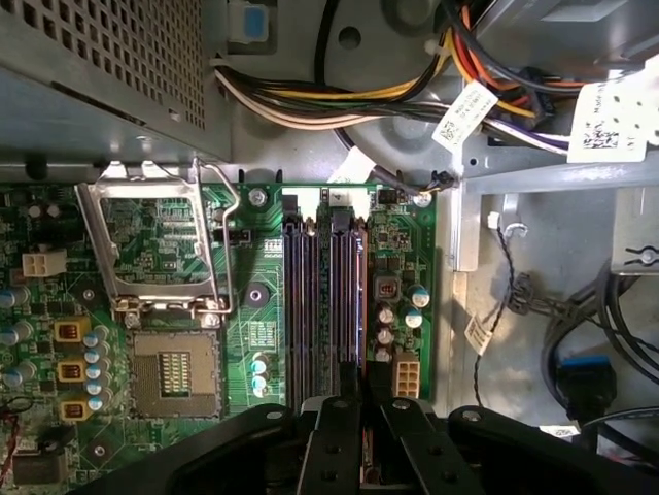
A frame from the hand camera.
**Question:** Can you estimate how far the thin strip at x=365, y=299 is from the green motherboard at x=257, y=299, in millimetres?
**Answer:** Approximately 48mm.

**Question:** What's the depth to the thin strip at x=365, y=299, in millimetres?
**Answer:** 173mm.

**Question:** distance camera the green motherboard at x=257, y=299
Use millimetres.
**Answer:** It's about 183mm away.

**Question:** Which sits further from the lens, pixel x=583, y=378 or pixel x=268, y=108?
**Answer:** Pixel x=583, y=378 is further away.

**Question:** Between the CPU socket at x=169, y=375 and pixel x=179, y=125, which is at greater depth?
**Answer:** The CPU socket at x=169, y=375, I'd say.

**Question:** What is the depth value of pixel x=501, y=349, in millimetres?
**Answer:** 206mm or so.

**Question:** Checking: how far is pixel x=446, y=190 from my camera right now, in millimetres?
**Answer:** Close to 186mm.

